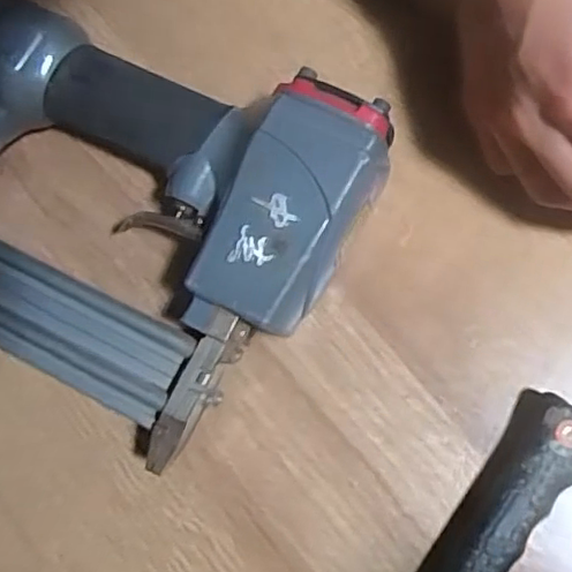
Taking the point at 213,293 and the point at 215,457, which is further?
the point at 215,457

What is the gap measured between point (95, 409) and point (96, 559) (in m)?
0.06

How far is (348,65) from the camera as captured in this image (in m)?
0.33

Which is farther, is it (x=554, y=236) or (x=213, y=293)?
(x=554, y=236)

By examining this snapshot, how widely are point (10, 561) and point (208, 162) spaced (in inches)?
7.36

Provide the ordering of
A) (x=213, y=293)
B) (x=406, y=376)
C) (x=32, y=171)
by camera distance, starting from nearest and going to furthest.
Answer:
1. (x=213, y=293)
2. (x=406, y=376)
3. (x=32, y=171)

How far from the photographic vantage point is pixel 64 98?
0.30 meters

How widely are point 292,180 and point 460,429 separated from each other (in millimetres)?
135

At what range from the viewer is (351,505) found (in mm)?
297

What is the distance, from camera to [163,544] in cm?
30.5

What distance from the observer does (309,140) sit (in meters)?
0.27

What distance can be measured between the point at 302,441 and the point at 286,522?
3.4 cm

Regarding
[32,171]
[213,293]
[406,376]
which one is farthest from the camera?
[32,171]

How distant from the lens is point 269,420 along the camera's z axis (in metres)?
0.31

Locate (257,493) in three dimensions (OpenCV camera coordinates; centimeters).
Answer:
(-1.0, 8.7, 30.3)

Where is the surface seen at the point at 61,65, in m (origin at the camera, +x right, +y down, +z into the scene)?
(-0.099, -0.101, 0.301)

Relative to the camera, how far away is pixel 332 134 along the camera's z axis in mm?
266

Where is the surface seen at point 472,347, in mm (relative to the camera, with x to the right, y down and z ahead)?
(88, 28, 304)

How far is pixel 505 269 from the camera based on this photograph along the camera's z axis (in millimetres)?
309

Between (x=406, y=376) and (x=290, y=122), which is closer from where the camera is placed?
(x=290, y=122)

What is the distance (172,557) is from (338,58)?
0.804ft

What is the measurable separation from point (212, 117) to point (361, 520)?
187 mm

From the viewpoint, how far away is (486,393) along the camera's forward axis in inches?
11.77
